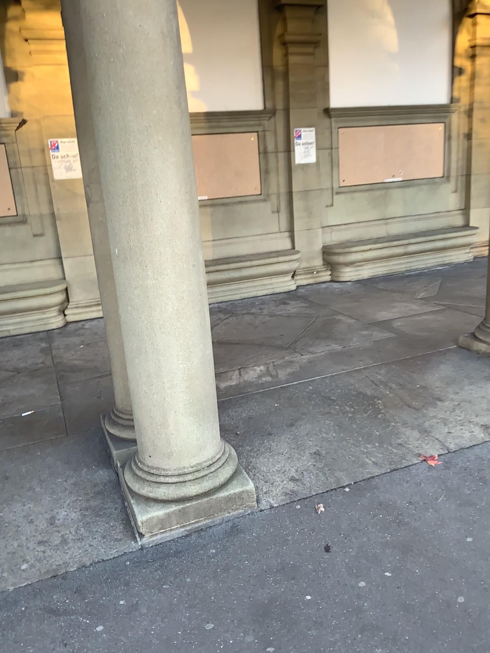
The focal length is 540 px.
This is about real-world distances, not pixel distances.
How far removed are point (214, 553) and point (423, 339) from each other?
3.02 meters

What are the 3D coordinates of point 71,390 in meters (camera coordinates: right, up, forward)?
(-1.32, -0.54, 4.12)

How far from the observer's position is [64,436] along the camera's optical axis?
3.44 m

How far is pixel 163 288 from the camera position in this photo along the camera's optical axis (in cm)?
232

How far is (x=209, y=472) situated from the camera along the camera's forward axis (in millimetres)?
2576

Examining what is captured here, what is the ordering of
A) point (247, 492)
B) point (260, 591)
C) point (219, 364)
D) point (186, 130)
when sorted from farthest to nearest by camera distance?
point (219, 364), point (247, 492), point (186, 130), point (260, 591)

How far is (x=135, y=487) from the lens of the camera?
2.54 m

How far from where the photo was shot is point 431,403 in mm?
3551

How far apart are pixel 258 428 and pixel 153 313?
134 cm

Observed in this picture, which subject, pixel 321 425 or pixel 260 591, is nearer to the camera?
pixel 260 591

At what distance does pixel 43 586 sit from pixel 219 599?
2.41ft

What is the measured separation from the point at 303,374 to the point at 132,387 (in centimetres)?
190

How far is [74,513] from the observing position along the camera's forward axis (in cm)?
265

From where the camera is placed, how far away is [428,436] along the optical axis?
10.3ft

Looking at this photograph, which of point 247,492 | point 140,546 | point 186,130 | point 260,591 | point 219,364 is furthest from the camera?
point 219,364

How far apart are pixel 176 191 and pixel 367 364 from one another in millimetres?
2521

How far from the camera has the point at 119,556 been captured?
234 centimetres

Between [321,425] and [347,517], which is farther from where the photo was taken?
[321,425]

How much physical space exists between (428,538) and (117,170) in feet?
6.63

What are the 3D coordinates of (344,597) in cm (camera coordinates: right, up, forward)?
(38, -105, 205)

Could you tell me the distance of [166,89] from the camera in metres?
2.14

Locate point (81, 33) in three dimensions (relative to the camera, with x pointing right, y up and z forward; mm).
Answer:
(-643, 1135, 2143)

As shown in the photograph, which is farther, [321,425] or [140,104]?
[321,425]
